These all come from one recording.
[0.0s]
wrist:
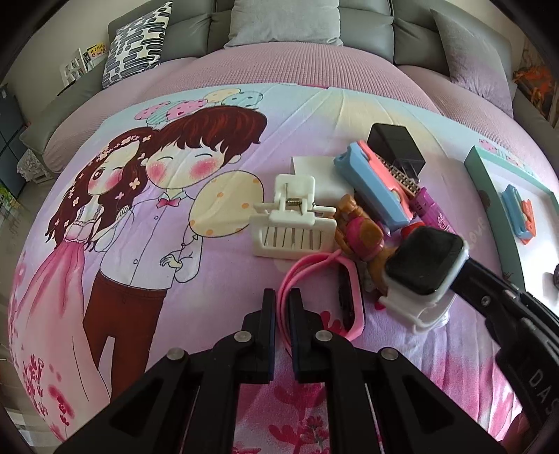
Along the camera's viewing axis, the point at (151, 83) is 45.1 cm out.
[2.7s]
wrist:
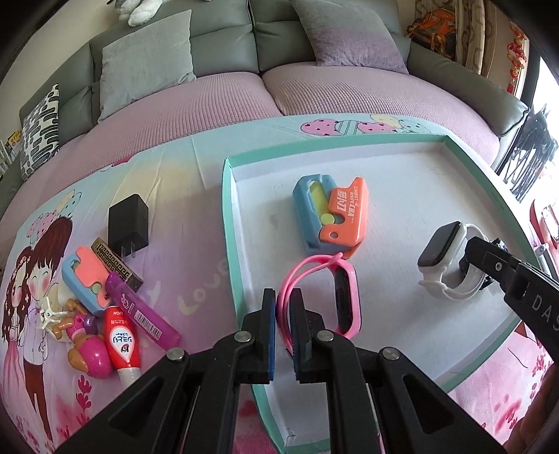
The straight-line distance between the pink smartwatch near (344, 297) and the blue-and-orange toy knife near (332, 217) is 6.2 cm.
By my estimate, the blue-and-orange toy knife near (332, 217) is 15.3 cm from the camera.
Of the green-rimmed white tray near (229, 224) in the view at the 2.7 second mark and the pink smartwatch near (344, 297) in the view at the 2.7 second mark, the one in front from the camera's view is the pink smartwatch.
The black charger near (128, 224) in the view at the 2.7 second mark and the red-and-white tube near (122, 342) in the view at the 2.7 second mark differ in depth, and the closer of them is the red-and-white tube.
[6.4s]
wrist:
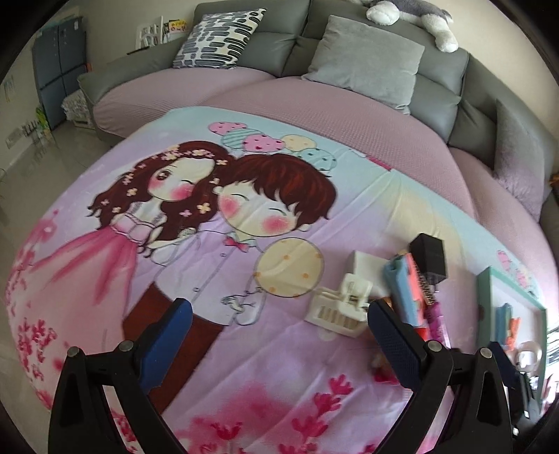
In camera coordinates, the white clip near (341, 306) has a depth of 14.2 cm.
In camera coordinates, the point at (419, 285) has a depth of 17.9 cm.
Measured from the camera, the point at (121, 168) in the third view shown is 24.8 cm away.
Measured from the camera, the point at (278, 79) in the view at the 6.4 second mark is 60.4 cm away.
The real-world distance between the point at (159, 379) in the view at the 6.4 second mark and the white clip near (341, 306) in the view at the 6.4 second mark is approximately 12.2 cm.
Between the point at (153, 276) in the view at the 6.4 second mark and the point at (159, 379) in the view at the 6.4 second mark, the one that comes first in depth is the point at (159, 379) in the view at the 6.4 second mark.
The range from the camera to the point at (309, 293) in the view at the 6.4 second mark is 19.0 cm.
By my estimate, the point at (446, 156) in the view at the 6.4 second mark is 45.5 cm from the camera.
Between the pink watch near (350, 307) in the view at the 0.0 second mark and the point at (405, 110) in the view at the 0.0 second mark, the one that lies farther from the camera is the point at (405, 110) in the view at the 0.0 second mark.
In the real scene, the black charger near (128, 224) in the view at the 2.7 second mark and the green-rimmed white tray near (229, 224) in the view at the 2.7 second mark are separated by 10.8 cm, point to point.
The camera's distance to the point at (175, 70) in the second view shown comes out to 48.9 cm.
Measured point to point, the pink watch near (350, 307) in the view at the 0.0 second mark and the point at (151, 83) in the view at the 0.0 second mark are 77.4 cm apart.
